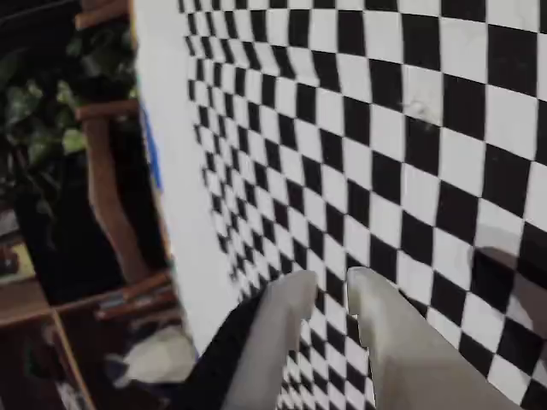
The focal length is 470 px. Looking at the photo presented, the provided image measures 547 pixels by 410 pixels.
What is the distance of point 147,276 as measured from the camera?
81.8 cm

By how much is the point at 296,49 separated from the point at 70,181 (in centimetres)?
87.0

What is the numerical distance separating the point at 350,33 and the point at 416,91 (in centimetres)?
4.3

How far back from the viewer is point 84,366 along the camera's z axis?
4.078ft

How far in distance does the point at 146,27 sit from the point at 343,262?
0.38 meters

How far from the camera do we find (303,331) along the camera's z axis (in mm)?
322

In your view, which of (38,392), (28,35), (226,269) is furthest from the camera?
(38,392)

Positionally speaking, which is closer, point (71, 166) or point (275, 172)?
point (275, 172)

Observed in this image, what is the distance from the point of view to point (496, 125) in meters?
0.14

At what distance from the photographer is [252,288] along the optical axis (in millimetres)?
394

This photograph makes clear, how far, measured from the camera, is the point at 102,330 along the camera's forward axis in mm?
1296

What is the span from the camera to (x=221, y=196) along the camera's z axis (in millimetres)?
397

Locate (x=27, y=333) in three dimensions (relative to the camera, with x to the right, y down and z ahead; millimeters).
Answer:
(-920, 434, 1214)

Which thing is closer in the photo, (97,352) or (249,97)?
(249,97)

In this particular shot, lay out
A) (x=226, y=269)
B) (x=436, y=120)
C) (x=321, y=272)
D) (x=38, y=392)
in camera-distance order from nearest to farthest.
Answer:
1. (x=436, y=120)
2. (x=321, y=272)
3. (x=226, y=269)
4. (x=38, y=392)

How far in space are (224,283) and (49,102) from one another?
707 millimetres

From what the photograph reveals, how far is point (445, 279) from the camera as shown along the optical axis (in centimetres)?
18.2

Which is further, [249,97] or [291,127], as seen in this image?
[249,97]

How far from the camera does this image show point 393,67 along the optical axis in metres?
0.17

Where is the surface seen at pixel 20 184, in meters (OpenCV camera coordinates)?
(-0.653, -0.040, 0.873)

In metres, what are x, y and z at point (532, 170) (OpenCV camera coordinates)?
(0.071, -0.010, 0.131)

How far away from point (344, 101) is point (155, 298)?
1218 mm

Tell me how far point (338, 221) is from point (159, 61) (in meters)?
0.32
